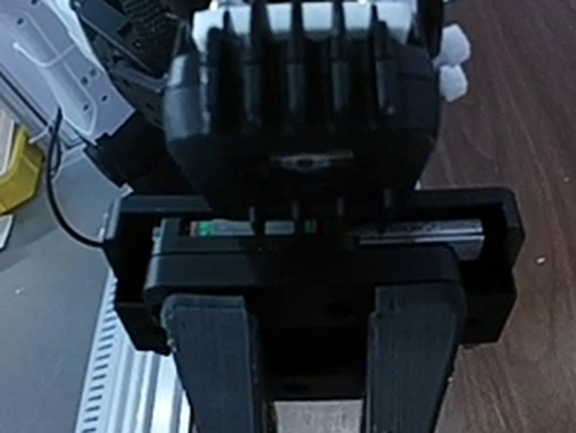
The distance from the camera to pixel (124, 222) is 16 centimeters.
Of the two, pixel (449, 404) and pixel (116, 132), the farther is pixel (116, 132).
As far as I can tell, pixel (204, 234) is 16 centimeters from the camera.
In the real scene, pixel (124, 222) and pixel (204, 234) are separated by 2 centimeters, point to point.
Looking through the camera, pixel (159, 383) is about 55 centimeters away.
Depth comparison of pixel (408, 157) and pixel (414, 206): the farther is pixel (414, 206).
Measured in 3D, the distance from pixel (408, 157) to pixel (159, 383) is 49 centimeters.
